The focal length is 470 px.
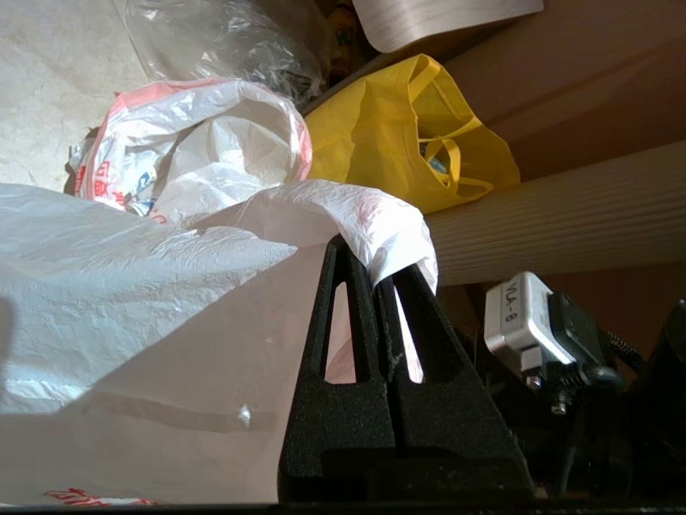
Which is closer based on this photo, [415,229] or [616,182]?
[415,229]

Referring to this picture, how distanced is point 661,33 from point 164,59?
30.88 inches

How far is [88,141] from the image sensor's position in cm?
68.2

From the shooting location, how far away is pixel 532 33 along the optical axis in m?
0.824

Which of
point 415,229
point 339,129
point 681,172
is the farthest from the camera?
point 339,129

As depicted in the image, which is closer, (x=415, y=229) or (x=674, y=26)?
(x=415, y=229)

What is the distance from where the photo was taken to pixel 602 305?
0.915 meters

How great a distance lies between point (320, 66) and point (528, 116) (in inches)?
15.89

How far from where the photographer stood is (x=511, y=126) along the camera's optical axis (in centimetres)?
92.2

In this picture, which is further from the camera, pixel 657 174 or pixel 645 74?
pixel 645 74

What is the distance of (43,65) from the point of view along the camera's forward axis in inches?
27.74

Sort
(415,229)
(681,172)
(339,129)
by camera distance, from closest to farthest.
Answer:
(415,229) < (681,172) < (339,129)

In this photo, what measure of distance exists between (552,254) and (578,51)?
1.244ft

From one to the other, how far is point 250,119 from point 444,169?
0.304 meters

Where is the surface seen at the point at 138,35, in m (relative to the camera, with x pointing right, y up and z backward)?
(-0.357, 0.386, -0.791)

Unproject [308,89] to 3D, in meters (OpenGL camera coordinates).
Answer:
(-0.066, 0.307, -0.851)

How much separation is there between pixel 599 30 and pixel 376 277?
0.830 m

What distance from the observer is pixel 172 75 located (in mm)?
793

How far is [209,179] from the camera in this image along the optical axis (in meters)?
0.634

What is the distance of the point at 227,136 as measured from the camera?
0.600 metres

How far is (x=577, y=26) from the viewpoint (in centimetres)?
77.3

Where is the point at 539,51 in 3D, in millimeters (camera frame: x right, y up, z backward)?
(341, 360, -829)

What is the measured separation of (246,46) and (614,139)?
654 mm
